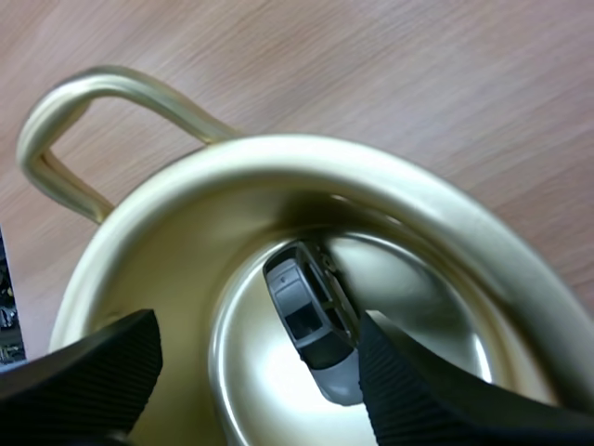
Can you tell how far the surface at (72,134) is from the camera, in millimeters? It's 233 millimeters away.
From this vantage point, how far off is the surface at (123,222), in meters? Close to 0.113 meters.
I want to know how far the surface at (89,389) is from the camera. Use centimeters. That's 7.7 centimeters.
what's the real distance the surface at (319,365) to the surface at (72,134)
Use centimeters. About 21.7 centimeters apart.
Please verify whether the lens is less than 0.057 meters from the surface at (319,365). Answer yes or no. no
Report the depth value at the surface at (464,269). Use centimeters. Estimated at 7.5 centimeters.
